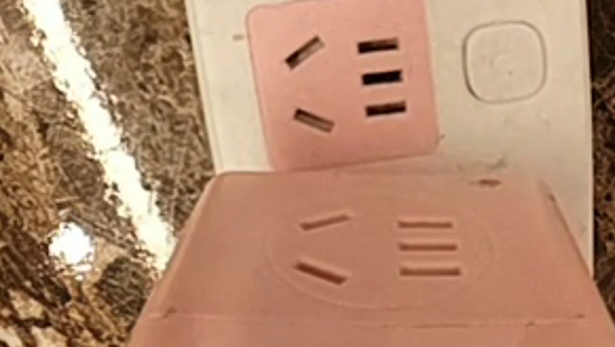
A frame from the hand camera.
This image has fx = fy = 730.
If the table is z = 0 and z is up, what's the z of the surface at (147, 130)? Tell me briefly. Its height is 0.0 cm.
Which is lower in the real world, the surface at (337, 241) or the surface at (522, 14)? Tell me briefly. It's the surface at (522, 14).
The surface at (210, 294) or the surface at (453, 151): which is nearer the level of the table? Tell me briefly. It's the surface at (453, 151).
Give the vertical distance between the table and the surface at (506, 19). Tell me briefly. It's 3.0 cm up.
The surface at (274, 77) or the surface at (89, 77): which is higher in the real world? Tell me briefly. The surface at (274, 77) is higher.
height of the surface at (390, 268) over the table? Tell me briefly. It's 8.3 cm up.
